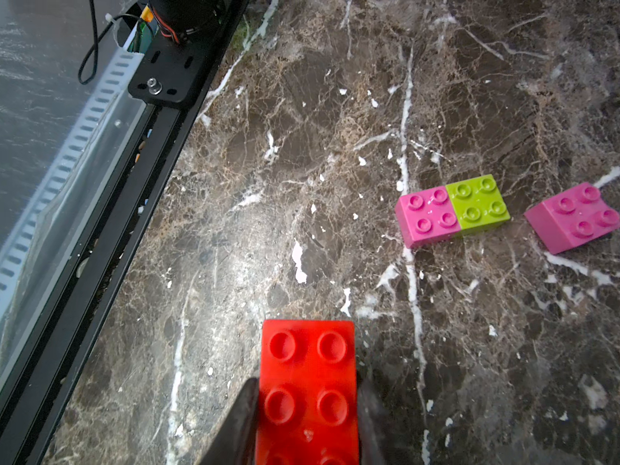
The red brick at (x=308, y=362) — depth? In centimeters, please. It's 8.2 cm away.
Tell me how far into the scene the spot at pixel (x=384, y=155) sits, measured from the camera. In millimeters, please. That's 217 mm.
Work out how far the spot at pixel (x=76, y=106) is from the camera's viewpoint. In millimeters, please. About 271 mm from the camera.
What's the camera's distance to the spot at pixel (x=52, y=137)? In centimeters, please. Roughly 26.3 cm from the viewpoint.
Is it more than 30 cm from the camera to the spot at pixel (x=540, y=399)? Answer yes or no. no
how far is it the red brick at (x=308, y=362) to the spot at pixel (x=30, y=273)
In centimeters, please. It's about 27.2 cm.
